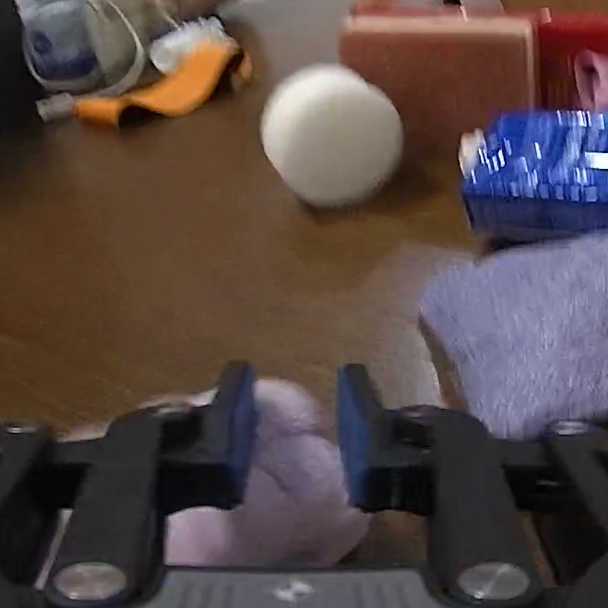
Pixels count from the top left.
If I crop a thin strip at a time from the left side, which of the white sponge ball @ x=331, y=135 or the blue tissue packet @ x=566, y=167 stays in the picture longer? the blue tissue packet
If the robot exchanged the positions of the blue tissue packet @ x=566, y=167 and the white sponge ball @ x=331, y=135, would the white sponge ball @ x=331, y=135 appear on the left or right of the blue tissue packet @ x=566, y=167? right
